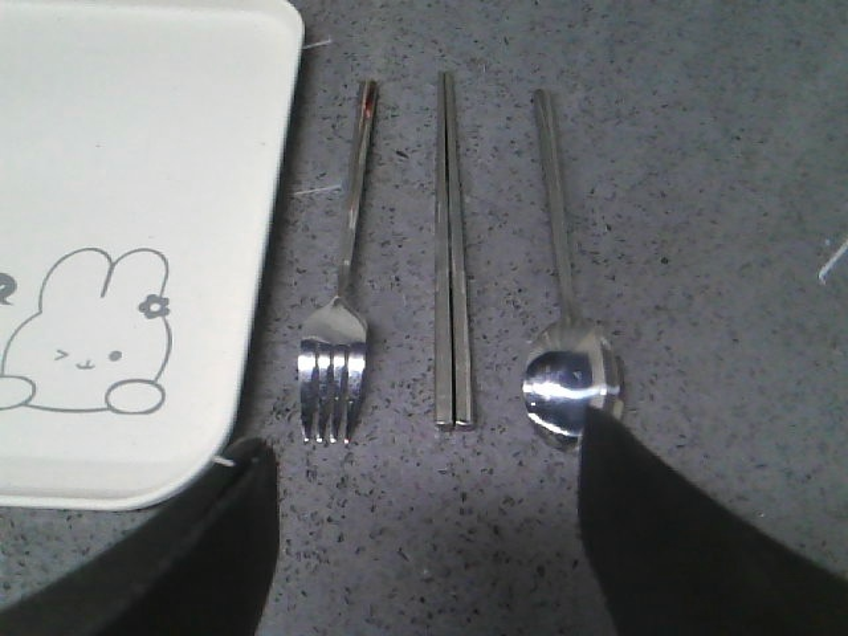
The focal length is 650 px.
the thin shiny fork at 331,361 horizontal side vs hand	Left
